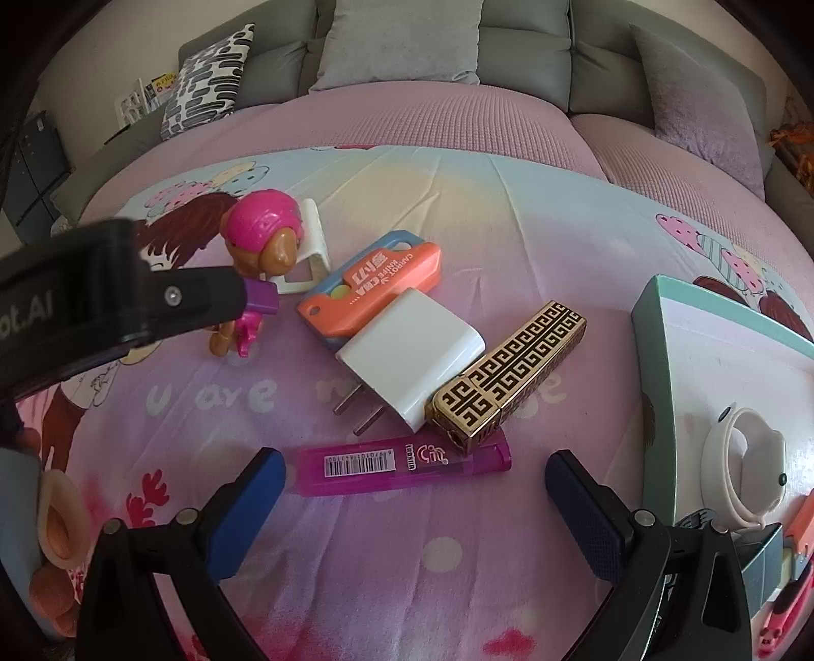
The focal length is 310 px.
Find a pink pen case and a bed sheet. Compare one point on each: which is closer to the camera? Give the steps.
Pink pen case: at (402, 466), depth ≈ 10.6 cm
Bed sheet: at (458, 214), depth ≈ 18.5 cm
Comparison: 10.6 < 18.5
Closer: pink pen case
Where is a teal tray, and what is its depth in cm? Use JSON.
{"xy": [657, 356], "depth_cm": 10.2}
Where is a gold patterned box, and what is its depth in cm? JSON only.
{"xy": [509, 374], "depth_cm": 10.8}
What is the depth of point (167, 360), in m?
0.143
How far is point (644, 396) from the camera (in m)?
0.112
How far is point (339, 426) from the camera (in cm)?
12.3
